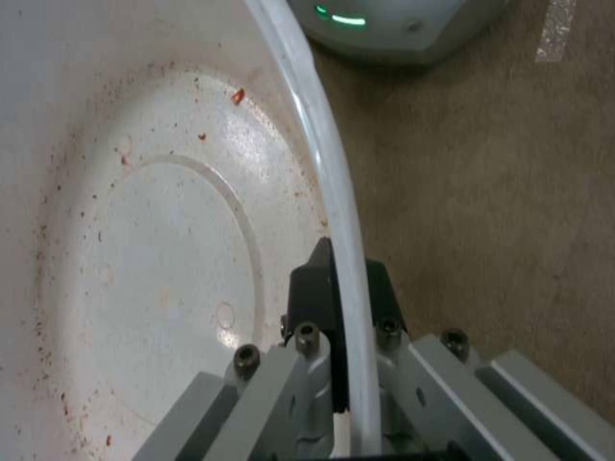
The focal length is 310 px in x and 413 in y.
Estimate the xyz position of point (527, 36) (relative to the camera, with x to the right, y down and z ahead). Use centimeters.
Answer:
(42.4, -28.4, 59.7)

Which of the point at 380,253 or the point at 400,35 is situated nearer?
the point at 400,35

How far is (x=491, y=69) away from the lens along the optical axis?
0.616m

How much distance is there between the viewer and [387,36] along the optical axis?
52.5 centimetres

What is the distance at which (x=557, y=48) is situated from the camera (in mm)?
584

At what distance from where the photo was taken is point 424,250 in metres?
0.669

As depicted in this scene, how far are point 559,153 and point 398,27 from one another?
1.216 ft

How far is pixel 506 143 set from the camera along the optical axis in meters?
0.615

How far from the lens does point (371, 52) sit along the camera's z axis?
0.583m

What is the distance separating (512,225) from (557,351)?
20.2 cm

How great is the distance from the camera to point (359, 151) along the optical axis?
70.1 cm

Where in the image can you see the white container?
(147, 257)

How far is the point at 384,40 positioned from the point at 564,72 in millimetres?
355

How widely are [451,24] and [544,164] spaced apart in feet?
0.937

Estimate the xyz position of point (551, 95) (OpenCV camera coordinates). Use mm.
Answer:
(466, -196, 590)

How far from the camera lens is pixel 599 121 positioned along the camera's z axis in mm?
570

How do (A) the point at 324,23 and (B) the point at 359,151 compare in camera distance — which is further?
(B) the point at 359,151
